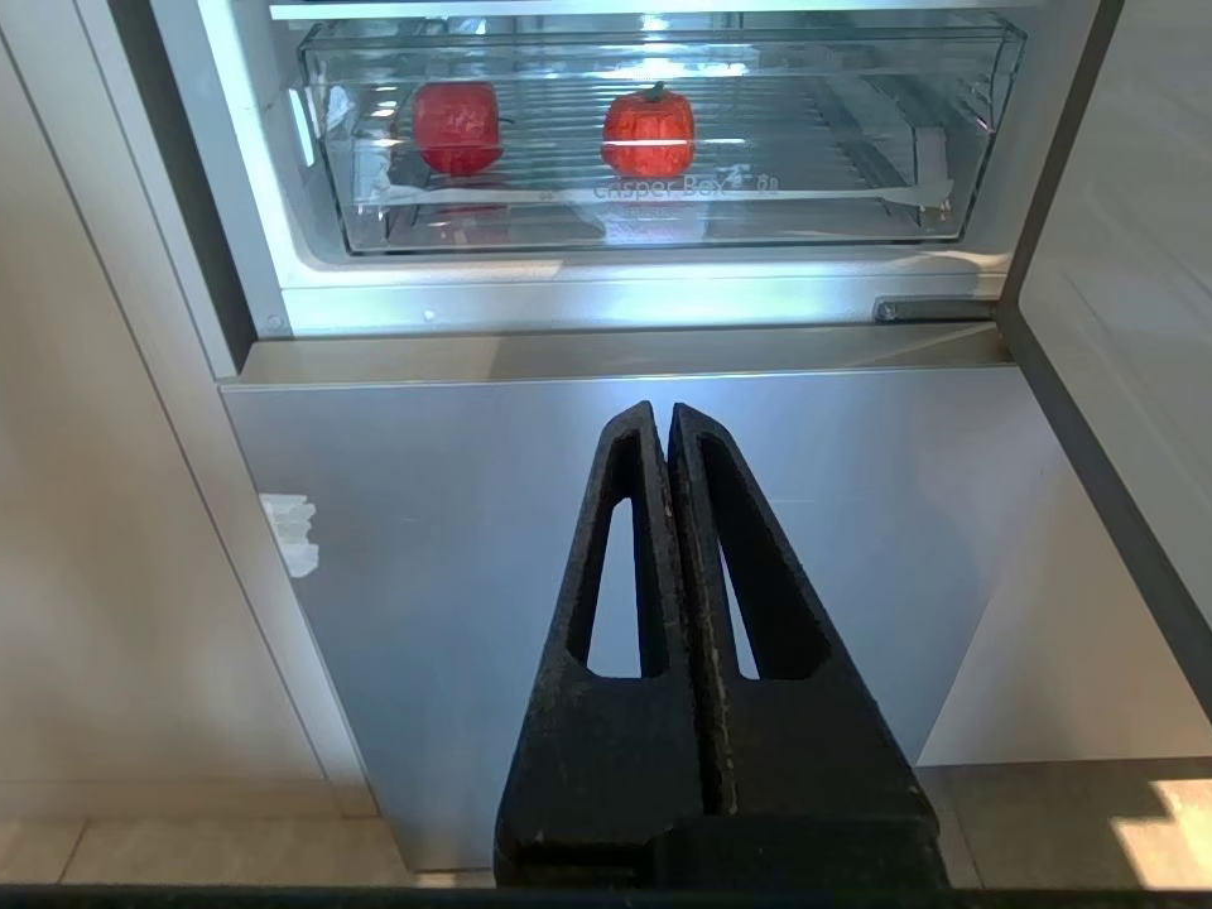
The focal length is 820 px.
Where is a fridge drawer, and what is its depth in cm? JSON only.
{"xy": [655, 138], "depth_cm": 61.2}
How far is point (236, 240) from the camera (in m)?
0.574
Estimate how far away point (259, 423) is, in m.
0.591
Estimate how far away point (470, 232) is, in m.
0.617
